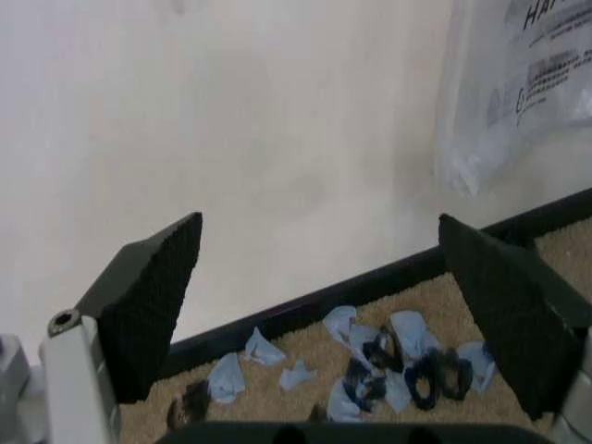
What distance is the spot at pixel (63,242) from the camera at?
Depth: 30.9cm.

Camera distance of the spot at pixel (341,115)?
The spot at pixel (341,115) sits about 30.9cm away.

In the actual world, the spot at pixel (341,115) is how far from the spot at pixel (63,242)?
My estimate is 30.5cm.

